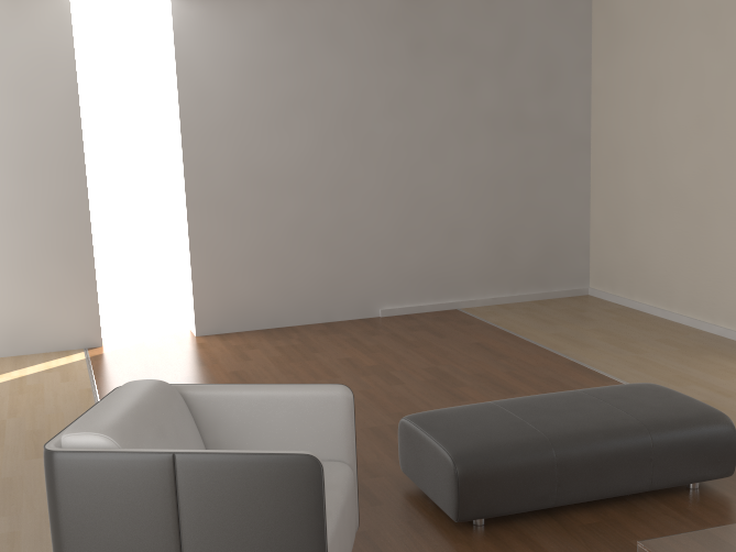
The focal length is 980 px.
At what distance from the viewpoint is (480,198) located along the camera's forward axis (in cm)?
801

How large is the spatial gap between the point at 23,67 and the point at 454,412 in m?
4.26

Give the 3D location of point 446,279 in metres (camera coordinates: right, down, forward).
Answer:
(0.64, 0.03, 8.02)

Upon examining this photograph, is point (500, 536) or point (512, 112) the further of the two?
point (512, 112)

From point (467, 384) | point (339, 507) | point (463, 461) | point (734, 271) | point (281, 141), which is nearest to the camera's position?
point (339, 507)

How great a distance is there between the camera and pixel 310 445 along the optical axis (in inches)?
143

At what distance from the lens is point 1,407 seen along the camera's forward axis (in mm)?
5736

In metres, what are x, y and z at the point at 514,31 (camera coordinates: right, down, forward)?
(1.15, -1.94, 7.89)

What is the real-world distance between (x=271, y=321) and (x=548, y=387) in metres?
2.59

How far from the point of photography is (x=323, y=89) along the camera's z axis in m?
7.46

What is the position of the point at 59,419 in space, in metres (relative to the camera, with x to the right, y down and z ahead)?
(-1.76, 0.82, 5.46)

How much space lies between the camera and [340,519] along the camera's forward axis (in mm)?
3218

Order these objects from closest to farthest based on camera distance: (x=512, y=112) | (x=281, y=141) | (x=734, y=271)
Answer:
(x=734, y=271)
(x=281, y=141)
(x=512, y=112)

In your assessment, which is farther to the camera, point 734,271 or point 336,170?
point 336,170

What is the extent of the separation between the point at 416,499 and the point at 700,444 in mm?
1194

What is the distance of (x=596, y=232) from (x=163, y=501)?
599 cm

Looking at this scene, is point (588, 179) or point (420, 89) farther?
point (588, 179)

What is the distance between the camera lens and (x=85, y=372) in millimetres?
6482

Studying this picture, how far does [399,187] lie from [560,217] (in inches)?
57.5

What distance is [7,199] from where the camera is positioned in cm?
683

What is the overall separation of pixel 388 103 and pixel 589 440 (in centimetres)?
427

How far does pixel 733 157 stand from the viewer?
6.63m

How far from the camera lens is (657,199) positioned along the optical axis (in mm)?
7458
